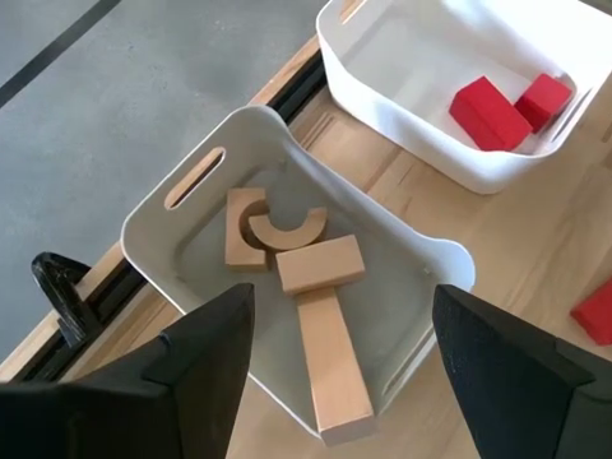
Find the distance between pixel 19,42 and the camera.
167.3 cm

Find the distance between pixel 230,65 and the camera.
152.3 cm

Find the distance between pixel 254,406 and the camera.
30.4 cm

